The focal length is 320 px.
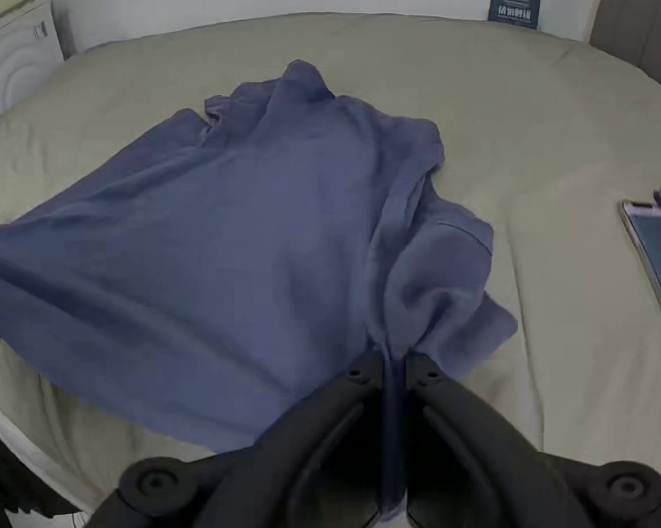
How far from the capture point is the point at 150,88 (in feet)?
1.641

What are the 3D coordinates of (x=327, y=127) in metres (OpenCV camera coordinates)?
(-0.006, -0.128, 0.289)

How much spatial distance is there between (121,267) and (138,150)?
15.7cm

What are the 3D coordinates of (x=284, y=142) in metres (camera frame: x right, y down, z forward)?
(-0.046, -0.110, 0.288)

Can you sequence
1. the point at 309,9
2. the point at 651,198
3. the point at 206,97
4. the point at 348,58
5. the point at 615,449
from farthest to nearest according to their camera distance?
the point at 309,9, the point at 348,58, the point at 206,97, the point at 651,198, the point at 615,449

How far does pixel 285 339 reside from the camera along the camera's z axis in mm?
195

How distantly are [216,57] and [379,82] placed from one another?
0.392 meters

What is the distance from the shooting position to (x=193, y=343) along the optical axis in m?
0.198

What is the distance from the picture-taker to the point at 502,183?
272mm

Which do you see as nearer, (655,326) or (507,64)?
(655,326)

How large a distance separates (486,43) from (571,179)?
51.1 cm

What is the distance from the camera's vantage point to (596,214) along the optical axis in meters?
0.237

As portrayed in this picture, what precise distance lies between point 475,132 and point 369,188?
0.184 meters

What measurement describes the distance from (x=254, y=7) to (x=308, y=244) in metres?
1.098

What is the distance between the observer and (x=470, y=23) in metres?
0.705

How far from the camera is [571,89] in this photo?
1.266ft

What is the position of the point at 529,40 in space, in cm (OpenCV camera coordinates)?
(49.3, -57.0, 58.2)

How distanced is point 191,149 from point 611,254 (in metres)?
0.421

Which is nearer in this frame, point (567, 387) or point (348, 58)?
point (567, 387)

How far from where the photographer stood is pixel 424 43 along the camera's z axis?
0.549 m

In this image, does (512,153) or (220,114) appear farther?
(220,114)

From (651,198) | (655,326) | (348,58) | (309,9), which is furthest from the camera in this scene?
(309,9)

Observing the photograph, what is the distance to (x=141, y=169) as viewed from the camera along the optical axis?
299mm
